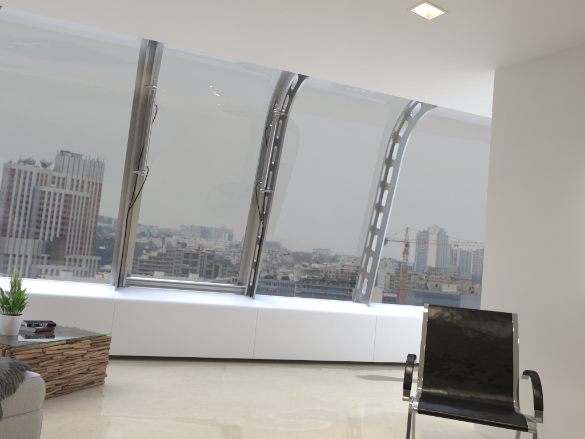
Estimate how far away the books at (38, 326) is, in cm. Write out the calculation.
Opposite edges: (21, 325), (56, 325)
Physical span ≈ 28.5 cm
Span in the image = 56 − 21 = 35 px
Focal length ≈ 510 px
Distance = focal length × physical span ÷ span in the image = 510 × 28.5 ÷ 35 = 415.3 cm
